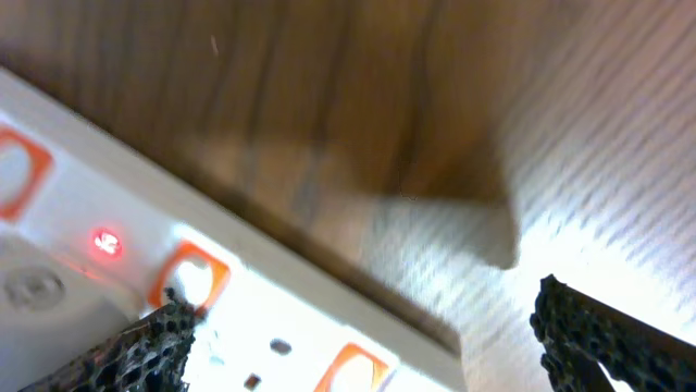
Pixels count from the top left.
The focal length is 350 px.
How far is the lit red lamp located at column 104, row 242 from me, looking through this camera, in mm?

94mm

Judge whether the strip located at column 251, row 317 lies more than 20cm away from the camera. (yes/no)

No

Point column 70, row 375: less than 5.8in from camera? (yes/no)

Yes

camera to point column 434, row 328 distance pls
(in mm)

118mm

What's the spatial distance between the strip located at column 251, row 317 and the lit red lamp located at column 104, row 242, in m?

0.04m

